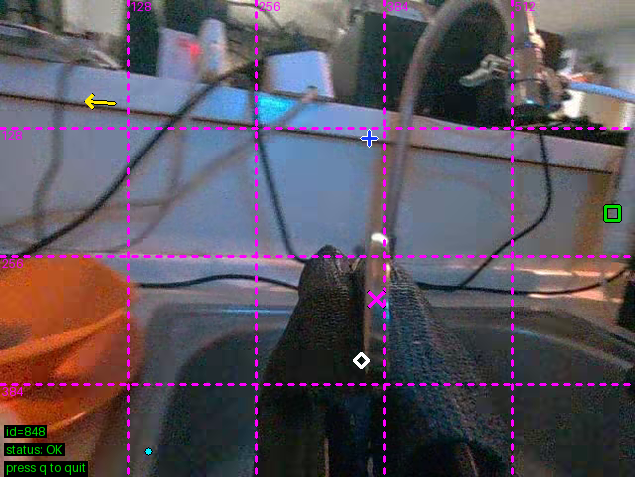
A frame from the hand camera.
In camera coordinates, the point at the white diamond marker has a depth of sixty-two millimetres.
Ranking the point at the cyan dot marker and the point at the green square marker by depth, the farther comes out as the point at the green square marker.
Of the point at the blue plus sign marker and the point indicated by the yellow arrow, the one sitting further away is the point at the blue plus sign marker.
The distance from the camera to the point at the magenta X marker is sixty-six millimetres.
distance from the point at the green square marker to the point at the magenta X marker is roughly five hundred ninety-nine millimetres
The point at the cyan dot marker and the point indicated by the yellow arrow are three hundred thirty-three millimetres apart.
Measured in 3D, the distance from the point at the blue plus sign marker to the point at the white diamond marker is four hundred thirty-nine millimetres.
